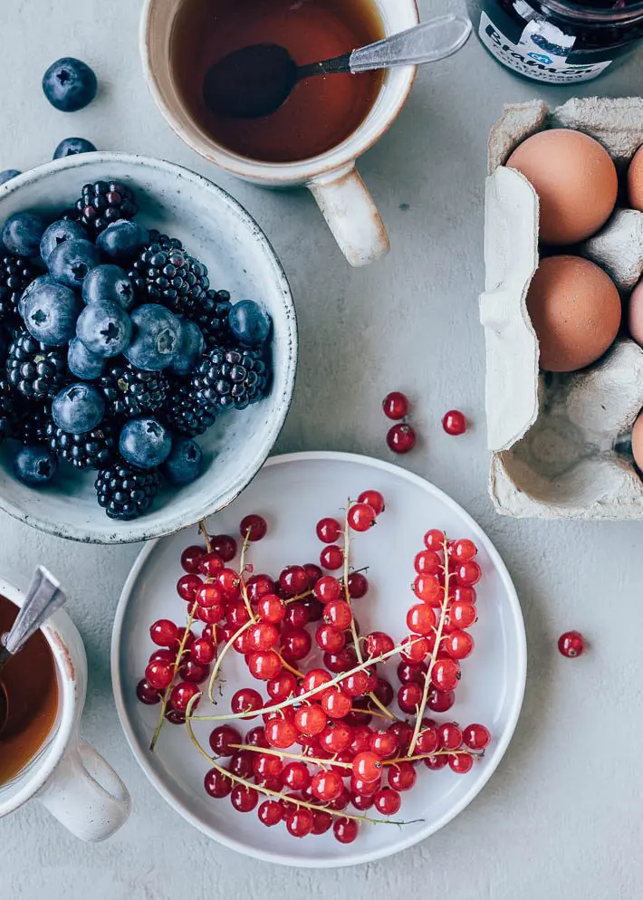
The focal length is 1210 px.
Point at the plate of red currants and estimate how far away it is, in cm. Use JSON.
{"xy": [321, 663], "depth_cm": 52.6}
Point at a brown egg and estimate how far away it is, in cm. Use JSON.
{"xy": [572, 312], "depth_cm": 46.7}
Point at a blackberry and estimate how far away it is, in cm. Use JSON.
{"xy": [169, 276], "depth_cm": 45.0}
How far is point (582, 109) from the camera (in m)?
0.480
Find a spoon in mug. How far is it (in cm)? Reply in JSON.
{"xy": [281, 72], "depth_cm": 49.4}
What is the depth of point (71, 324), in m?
0.442
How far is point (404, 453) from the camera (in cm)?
53.3
